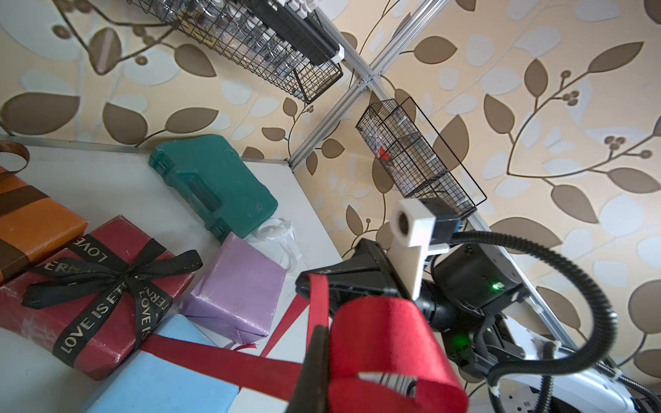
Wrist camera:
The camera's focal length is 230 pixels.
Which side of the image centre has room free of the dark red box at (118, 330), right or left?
right
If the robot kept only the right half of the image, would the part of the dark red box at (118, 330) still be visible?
no
